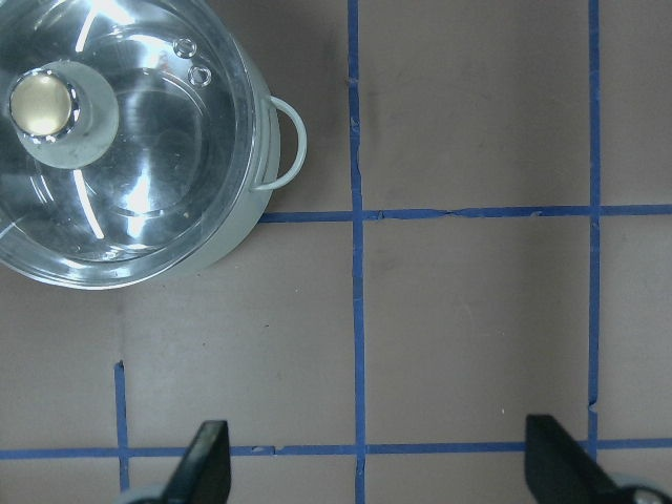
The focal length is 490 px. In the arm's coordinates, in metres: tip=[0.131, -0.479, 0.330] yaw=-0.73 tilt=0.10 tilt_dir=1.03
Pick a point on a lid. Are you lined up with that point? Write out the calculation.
Lid: at (127, 104)
Going straight down, the gripper lands at: (358, 312)
Offset right in the picture ≈ -0.184 m
Offset up in the picture ≈ 0.183 m
Picture right, in the arm's axes = (cos(yaw), sin(yaw)) = (cos(-0.73), sin(-0.73)) = (0.745, -0.667)
Picture up, in the arm's axes = (-sin(yaw), cos(yaw)) = (0.667, 0.745)
Move = offset right × picture right + offset up × picture up = -0.184 × (0.745, -0.667) + 0.183 × (0.667, 0.745) = (-0.015, 0.259) m
Goal = tip + move = (0.131, -0.479) + (-0.015, 0.259) = (0.116, -0.220) m
Length of the move = √((-0.015)² + 0.259²) = 0.259 m
Lined up (within 0.02 m)? 0.259 ≥ 0.02, so no
